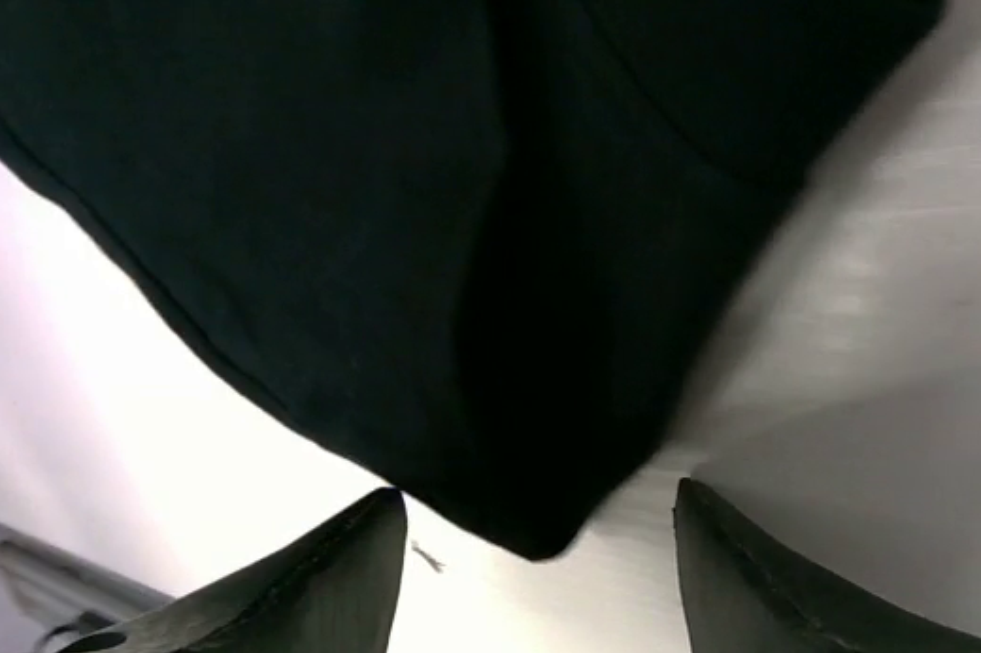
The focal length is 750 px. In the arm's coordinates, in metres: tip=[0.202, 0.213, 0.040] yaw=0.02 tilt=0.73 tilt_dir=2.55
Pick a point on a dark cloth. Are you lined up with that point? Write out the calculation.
Dark cloth: at (451, 197)
Where the gripper would land if lowered vertically: (554, 491)
Gap right in the picture ≈ -0.018 m
Gap up in the picture ≈ 0.058 m
Picture right, in the arm's axes = (cos(yaw), sin(yaw)) = (cos(0.02), sin(0.02)) = (1.000, 0.020)
Picture up, in the arm's axes = (-sin(yaw), cos(yaw)) = (-0.020, 1.000)
Move = gap right * picture right + gap up * picture up = -0.018 * (1.000, 0.020) + 0.058 * (-0.020, 1.000) = (-0.019, 0.058) m
Goal = tip + move = (0.202, 0.213) + (-0.019, 0.058) = (0.183, 0.271) m
Distance to move = sqrt((-0.019)^2 + 0.058^2) = 0.061 m
Lined up (within 0.02 m)? 0.061 >= 0.02, so no
